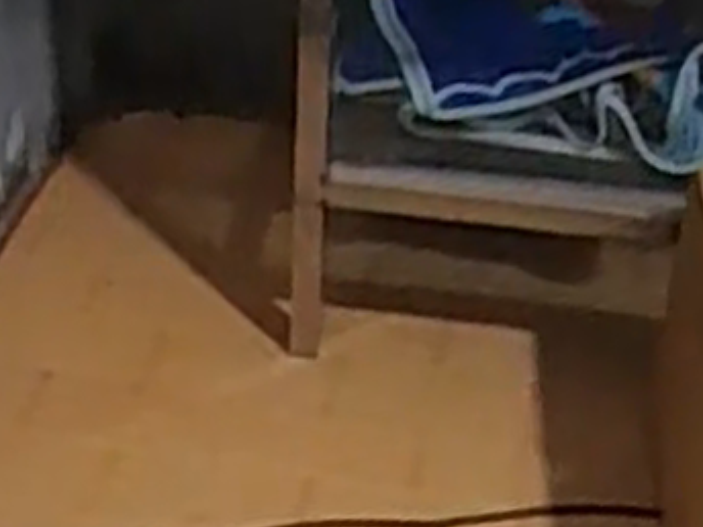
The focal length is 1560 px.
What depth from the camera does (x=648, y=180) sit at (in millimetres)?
1211

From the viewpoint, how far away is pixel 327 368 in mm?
1289

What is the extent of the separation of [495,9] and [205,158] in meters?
0.34

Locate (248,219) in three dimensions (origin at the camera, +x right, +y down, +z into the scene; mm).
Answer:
(-94, -39, 1407)

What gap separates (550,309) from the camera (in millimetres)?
1353

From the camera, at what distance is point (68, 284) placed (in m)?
1.36

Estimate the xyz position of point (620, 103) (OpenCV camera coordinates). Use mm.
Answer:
(202, -121, 1213)

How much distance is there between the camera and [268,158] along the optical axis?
4.708 feet

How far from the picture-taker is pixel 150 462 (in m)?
1.17

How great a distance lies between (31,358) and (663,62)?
0.55 m

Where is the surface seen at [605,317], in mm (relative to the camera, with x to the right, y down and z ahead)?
(211, 46, 1331)

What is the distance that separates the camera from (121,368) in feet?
4.11

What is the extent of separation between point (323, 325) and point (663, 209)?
0.31 meters

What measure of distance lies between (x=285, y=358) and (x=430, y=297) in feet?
0.49

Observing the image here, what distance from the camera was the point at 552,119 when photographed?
123.5cm

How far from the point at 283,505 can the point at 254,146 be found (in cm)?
41.8

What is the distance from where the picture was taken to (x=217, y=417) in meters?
1.22
